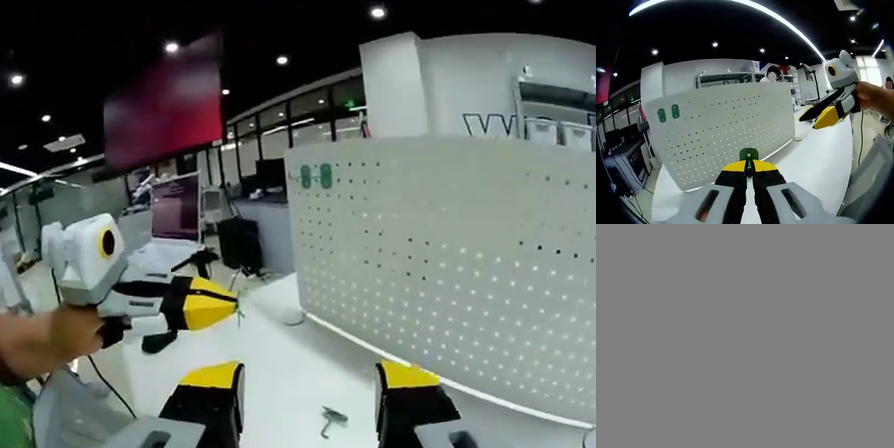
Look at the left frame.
Operator: Camera-to-red screen at (x=160, y=102) range in cm? Leave out the unit.
Robot: 63.6
Operator: please estimate depth for the spot at (x=353, y=339)
I need it in cm. Leave out the unit.
Robot: 45.9
Operator: Kindly provide the distance between the red screen at (x=160, y=102) and the table at (x=280, y=430). I need it in cm. Leave out the unit.
Robot: 86.4
Operator: closer one? the spot at (x=383, y=194) / the plate at (x=484, y=287)
Robot: plate at (x=484, y=287)
